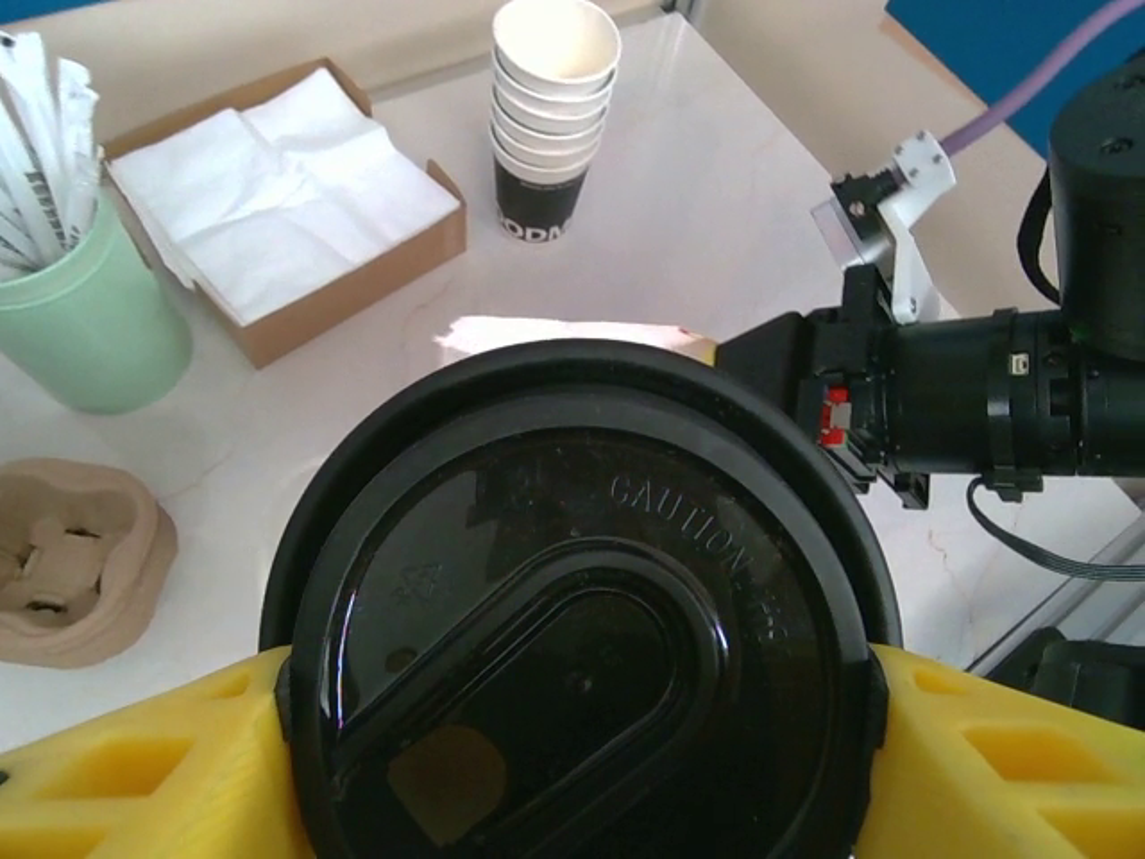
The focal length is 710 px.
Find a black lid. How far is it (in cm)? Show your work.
Location: (582, 636)
Endpoints: (300, 601), (853, 597)
Span in pixels = √((853 - 300)² + (601 - 597)²) = 553 px
True span ≈ 7.0 cm
Distance from the camera = focal length × true span / span in pixels = 710 × 7.0 / 553 = 9.0 cm
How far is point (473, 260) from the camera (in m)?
0.619
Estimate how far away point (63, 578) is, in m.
0.414
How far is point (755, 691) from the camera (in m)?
0.090
